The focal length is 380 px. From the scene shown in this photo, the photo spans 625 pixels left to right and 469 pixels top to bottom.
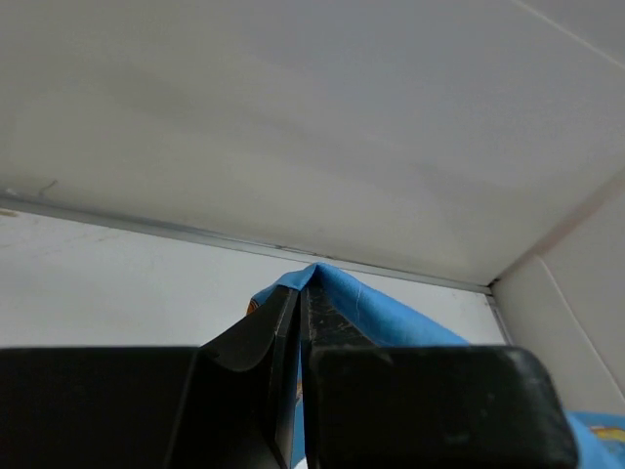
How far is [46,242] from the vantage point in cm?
61.5

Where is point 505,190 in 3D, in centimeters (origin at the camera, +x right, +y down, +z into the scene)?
(38.5, -10.1, 76.9)

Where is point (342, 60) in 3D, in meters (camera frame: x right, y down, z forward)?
(0.038, -0.252, 0.533)

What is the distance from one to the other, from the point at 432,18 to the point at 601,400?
78.4 cm

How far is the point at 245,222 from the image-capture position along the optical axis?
2.496 feet

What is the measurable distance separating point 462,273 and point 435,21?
2.140 feet

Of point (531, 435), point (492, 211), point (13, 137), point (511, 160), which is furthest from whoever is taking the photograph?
point (492, 211)

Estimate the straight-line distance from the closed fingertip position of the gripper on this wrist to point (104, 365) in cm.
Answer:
11.7

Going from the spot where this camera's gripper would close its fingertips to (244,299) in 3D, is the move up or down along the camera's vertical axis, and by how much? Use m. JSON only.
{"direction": "down", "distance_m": 0.092}

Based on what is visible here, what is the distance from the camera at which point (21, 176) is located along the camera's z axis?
627 millimetres

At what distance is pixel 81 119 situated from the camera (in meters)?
0.563

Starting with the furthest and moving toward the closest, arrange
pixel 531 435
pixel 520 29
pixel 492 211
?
pixel 492 211, pixel 520 29, pixel 531 435

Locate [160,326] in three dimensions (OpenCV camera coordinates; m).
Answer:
(-0.246, 0.138, 0.604)

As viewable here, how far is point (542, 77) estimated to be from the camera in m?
0.586

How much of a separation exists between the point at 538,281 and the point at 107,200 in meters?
0.970

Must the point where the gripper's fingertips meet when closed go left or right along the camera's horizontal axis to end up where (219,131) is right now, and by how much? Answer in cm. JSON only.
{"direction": "left", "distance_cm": 14.5}

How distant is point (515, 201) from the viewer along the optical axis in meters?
0.801

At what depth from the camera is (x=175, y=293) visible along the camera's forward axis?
0.649 meters

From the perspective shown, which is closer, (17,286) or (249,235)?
(17,286)

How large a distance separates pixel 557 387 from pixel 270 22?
0.918 meters

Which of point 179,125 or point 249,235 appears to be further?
point 249,235

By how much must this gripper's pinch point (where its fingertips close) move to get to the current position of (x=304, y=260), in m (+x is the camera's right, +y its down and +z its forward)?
(-0.018, 0.027, 0.668)

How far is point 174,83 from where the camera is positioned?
1.755 feet

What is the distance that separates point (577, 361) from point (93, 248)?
0.985 m

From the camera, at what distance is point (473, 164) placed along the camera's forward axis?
2.321 ft

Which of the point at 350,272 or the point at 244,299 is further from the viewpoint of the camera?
the point at 350,272

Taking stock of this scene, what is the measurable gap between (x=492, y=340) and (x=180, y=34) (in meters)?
0.880
